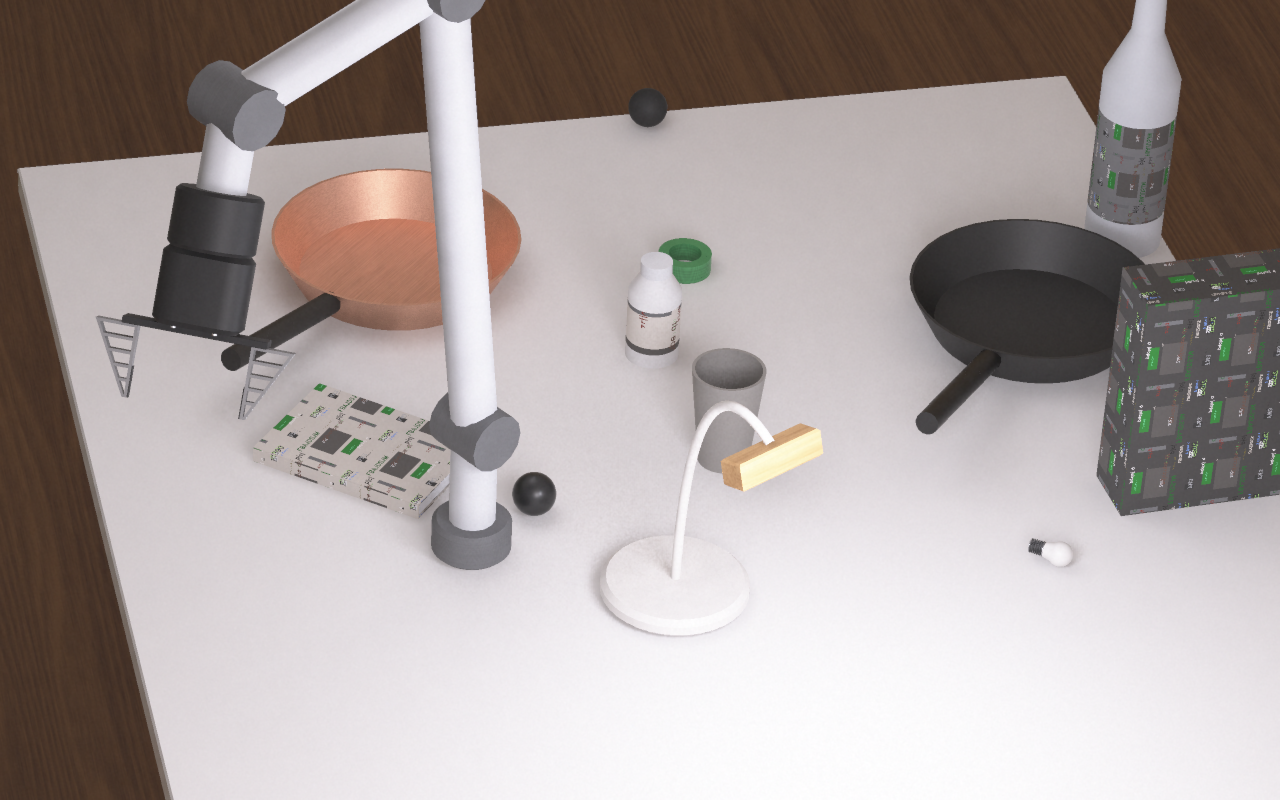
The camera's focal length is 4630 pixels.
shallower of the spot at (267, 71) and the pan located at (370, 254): spot at (267, 71)
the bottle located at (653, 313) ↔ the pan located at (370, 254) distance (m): 0.3
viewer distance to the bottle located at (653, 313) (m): 4.3
